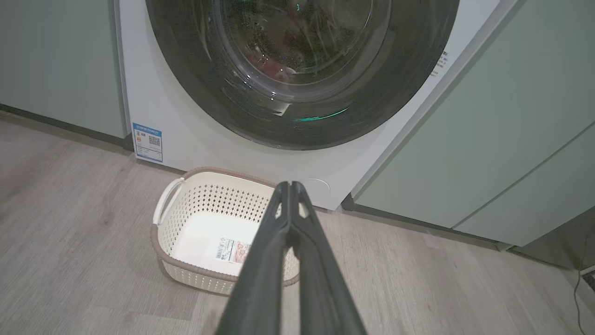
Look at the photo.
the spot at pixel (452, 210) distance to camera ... 29 inches
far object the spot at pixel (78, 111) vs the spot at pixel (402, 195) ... the spot at pixel (402, 195)
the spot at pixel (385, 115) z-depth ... 18 inches
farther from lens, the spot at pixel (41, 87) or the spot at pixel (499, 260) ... the spot at pixel (499, 260)
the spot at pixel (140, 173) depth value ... 25 inches
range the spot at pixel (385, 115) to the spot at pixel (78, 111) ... 28 inches
